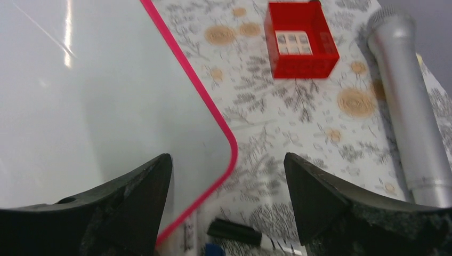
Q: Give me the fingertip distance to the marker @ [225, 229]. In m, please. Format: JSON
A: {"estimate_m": 0.064}
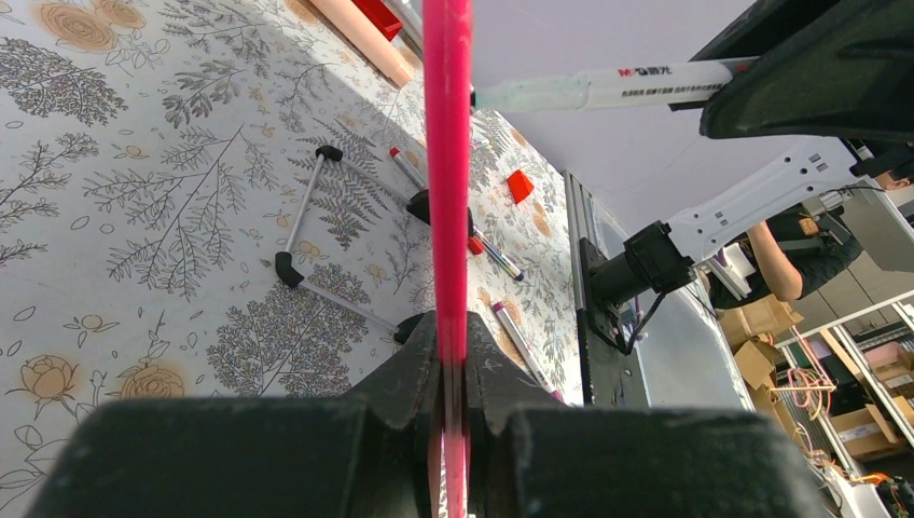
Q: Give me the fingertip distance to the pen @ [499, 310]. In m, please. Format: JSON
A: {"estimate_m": 0.318}
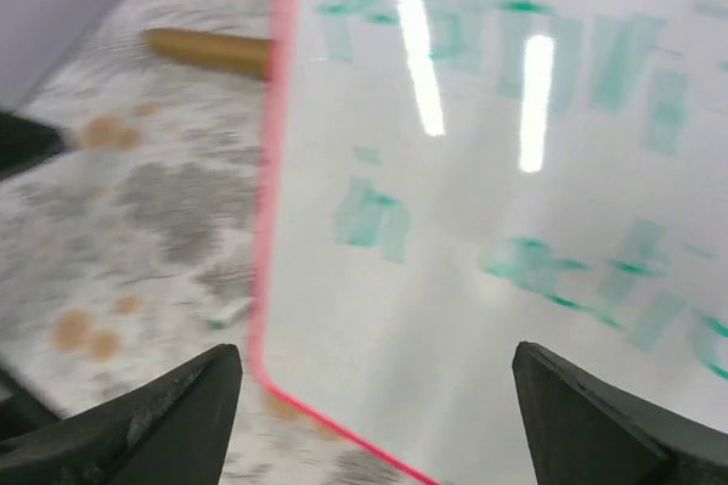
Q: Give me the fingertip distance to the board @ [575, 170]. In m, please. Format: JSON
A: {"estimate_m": 0.132}
